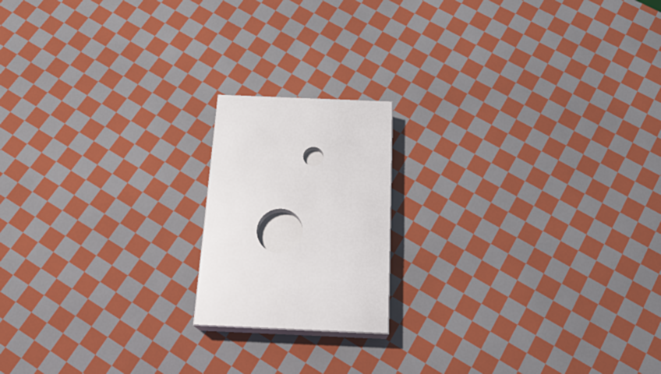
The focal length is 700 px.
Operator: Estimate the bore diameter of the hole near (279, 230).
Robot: about 0.7 inches
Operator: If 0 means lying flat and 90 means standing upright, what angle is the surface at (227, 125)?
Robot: about 0°
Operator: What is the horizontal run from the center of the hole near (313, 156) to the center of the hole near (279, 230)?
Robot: about 1.4 inches
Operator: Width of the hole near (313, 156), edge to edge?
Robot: about 0.3 inches
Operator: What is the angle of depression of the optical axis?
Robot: about 71°
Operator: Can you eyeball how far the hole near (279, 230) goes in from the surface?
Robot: about 0.2 inches
